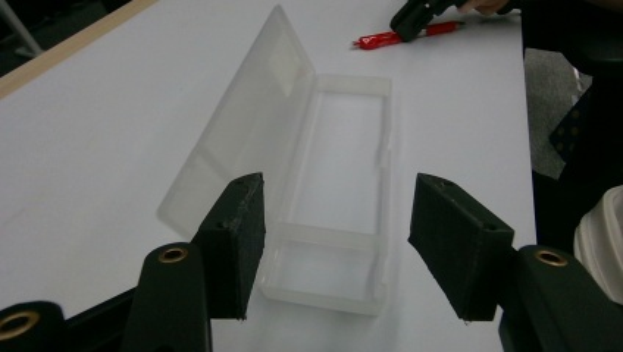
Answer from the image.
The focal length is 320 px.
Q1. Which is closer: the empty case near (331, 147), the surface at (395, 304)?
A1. the surface at (395, 304)

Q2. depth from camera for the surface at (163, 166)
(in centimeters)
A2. 27.1 cm

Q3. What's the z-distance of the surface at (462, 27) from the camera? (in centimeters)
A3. 40.0 cm

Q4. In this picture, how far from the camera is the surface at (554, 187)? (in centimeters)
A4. 37.3 cm

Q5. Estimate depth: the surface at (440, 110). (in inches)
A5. 11.8 in

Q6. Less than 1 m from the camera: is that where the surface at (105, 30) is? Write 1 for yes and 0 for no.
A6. 1

